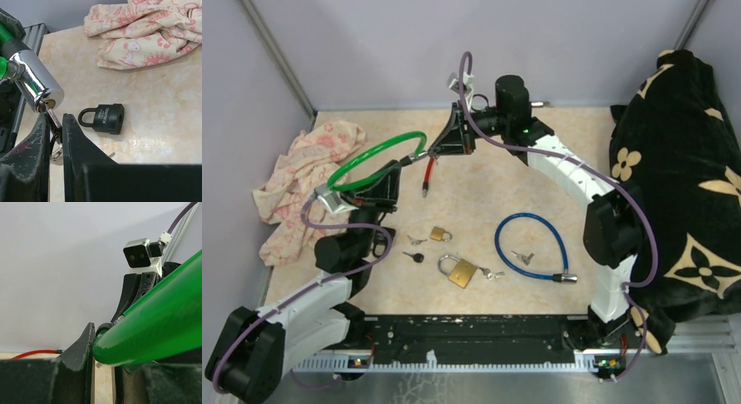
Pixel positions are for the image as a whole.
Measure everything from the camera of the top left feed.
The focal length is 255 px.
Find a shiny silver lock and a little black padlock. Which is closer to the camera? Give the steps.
Shiny silver lock: pixel (34, 81), depth ≈ 14.8 cm
Little black padlock: pixel (102, 117), depth ≈ 47.0 cm
Compare the depths: 14.8 < 47.0
Answer: shiny silver lock
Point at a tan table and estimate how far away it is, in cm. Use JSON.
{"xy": [201, 105], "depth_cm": 43.4}
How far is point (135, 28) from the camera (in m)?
0.542
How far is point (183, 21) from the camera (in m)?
0.468
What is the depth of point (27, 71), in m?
0.153
